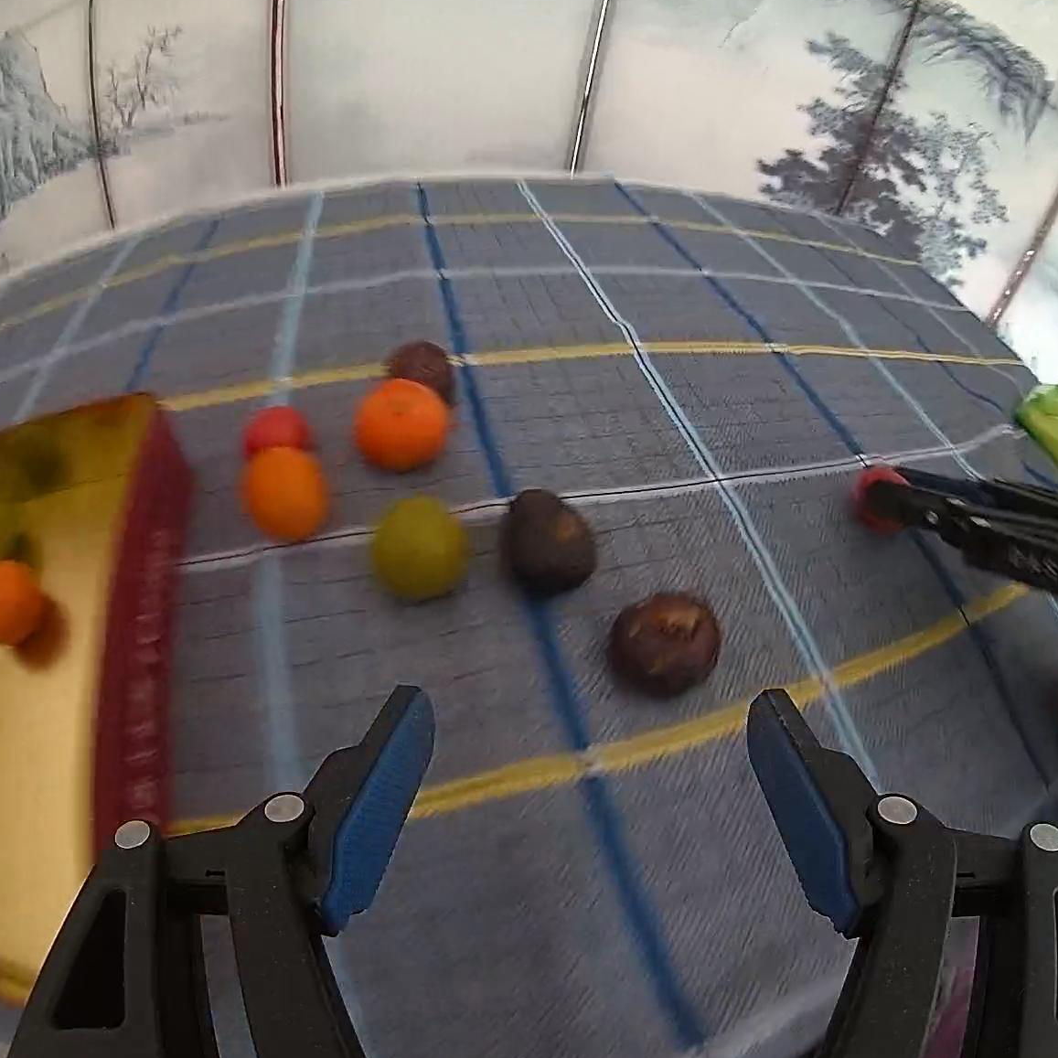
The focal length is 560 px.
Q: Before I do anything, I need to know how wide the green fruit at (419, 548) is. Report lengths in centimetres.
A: ~3.6 cm
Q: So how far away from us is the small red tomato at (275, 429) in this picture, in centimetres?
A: ~21.3 cm
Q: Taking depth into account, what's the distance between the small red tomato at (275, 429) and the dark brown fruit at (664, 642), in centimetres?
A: ~18.2 cm
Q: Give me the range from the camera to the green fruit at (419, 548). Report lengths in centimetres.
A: ~19.0 cm
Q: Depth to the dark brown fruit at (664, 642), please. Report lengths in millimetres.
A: ~189 mm
